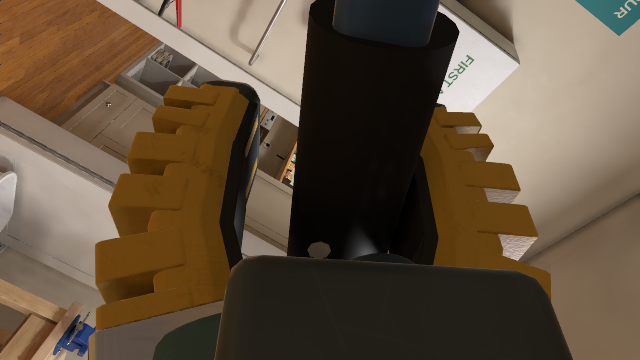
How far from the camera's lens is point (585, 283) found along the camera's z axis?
161.0 cm

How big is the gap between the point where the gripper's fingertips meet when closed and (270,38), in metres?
1.490

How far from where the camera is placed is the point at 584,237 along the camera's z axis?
172.6 cm

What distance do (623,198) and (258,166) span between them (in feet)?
10.749

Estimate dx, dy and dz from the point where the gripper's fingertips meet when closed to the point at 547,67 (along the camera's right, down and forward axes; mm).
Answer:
(732, -355, 1267)

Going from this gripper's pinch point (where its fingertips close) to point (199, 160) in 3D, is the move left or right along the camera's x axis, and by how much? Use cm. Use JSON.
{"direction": "left", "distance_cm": 2.8}

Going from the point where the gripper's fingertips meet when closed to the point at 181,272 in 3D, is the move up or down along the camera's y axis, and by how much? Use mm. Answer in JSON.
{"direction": "down", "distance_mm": 25}

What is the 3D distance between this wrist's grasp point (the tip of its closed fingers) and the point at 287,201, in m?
3.357

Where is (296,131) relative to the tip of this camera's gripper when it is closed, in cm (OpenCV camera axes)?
(-27.6, -56.1, 495.0)

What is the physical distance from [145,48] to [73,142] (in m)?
1.862

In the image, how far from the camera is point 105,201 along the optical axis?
2.167 metres

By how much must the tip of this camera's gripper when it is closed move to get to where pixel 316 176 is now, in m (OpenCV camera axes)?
(-0.001, 0.007, -0.031)

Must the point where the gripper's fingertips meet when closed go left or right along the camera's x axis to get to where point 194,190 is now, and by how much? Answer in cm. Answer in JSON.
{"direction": "left", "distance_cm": 2.7}

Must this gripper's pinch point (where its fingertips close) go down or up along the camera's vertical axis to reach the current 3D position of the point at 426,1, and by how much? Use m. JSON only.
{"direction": "up", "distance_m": 0.022}

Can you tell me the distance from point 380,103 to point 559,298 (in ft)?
6.224

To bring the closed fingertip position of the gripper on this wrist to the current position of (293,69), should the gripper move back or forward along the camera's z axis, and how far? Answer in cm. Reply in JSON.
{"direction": "forward", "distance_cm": 145.4}

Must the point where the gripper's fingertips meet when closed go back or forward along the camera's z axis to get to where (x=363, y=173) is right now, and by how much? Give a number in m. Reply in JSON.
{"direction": "back", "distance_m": 0.037}

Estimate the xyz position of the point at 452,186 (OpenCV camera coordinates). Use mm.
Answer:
(32, 2, 104)

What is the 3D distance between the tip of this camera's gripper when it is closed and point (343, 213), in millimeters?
33

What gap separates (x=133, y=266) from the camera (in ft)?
0.261
